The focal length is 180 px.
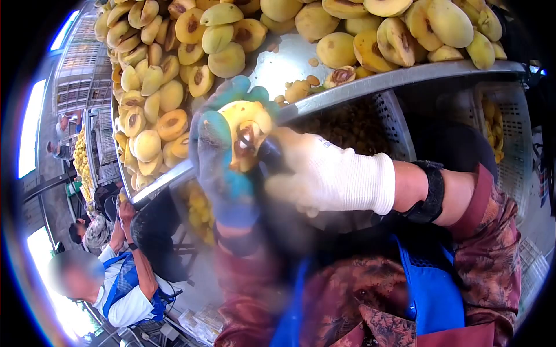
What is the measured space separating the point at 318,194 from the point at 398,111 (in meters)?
0.31

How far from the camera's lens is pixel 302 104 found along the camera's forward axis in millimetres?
198

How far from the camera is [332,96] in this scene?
7.30 inches

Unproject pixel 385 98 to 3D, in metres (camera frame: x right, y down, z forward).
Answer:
(0.210, -0.179, 0.338)

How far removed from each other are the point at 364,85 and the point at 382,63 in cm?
4.7

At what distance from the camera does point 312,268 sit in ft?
0.70

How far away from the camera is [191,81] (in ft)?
0.84

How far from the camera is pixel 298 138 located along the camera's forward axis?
0.493 ft

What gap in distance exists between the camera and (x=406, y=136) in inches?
12.58

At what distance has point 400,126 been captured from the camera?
322mm

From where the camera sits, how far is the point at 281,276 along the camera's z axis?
0.23 m

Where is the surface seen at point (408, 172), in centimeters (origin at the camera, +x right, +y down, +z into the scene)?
(9.4, -0.4, 12.4)

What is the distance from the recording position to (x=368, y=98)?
525mm

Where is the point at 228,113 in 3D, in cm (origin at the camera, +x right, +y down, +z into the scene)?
(-5.1, -4.9, 12.7)
